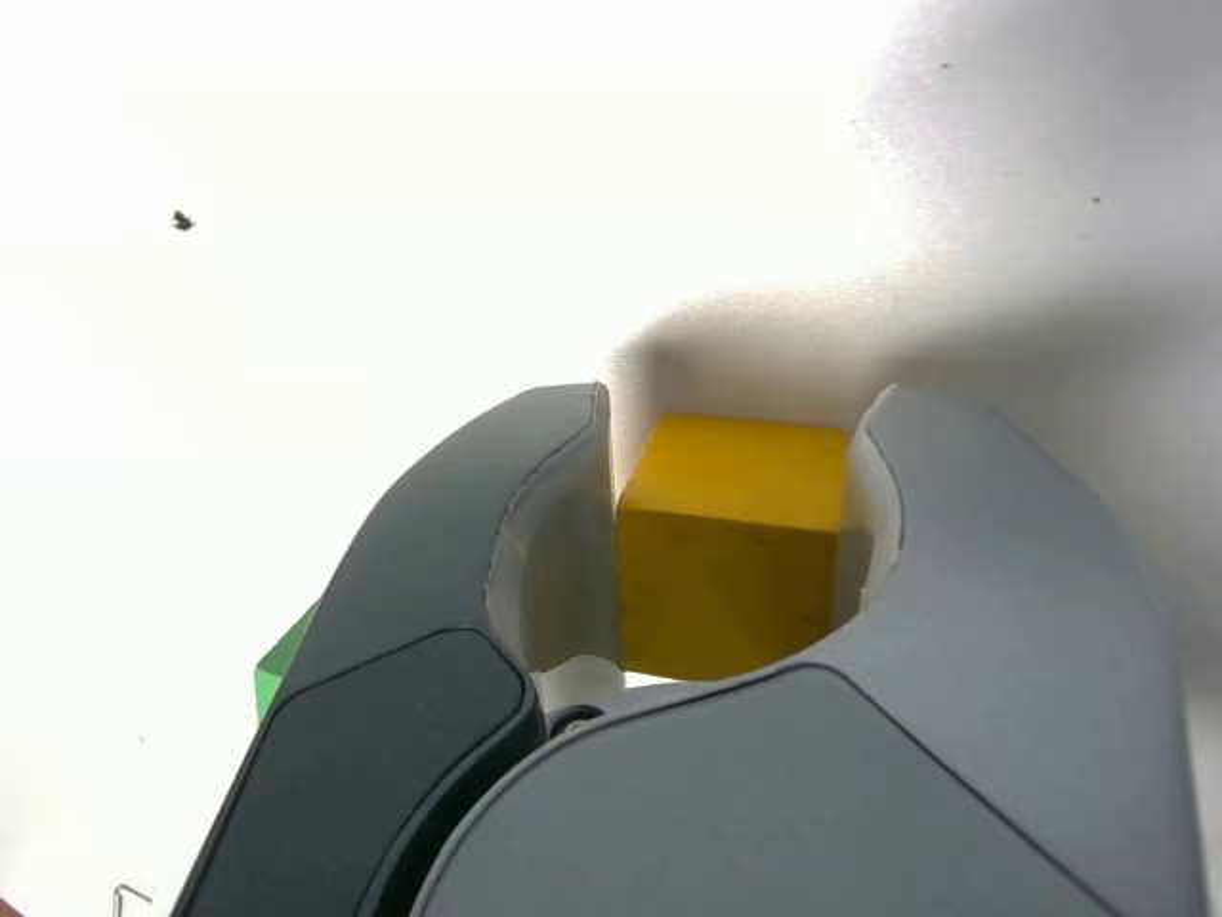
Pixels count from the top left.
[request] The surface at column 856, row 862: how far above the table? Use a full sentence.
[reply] The surface at column 856, row 862 is 0.115 m above the table.
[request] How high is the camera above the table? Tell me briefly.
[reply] The lens's height over the table is 0.148 m.
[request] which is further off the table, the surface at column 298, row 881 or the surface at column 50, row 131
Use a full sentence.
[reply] Of the surface at column 298, row 881 and the surface at column 50, row 131, the surface at column 298, row 881 is higher.
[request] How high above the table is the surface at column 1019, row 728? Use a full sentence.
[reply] Relative to the table, the height of the surface at column 1019, row 728 is 0.102 m.
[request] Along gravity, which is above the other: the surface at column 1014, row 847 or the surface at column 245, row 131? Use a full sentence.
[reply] The one that's higher is the surface at column 1014, row 847.
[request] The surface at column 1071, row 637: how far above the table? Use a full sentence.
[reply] Relative to the table, the height of the surface at column 1071, row 637 is 0.091 m.
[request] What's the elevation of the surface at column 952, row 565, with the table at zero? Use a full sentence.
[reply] Measured up from the table, the surface at column 952, row 565 is at 0.084 m.
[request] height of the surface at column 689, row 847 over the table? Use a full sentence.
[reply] Measured up from the table, the surface at column 689, row 847 is at 0.116 m.
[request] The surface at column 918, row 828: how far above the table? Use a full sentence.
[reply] Measured up from the table, the surface at column 918, row 828 is at 0.111 m.
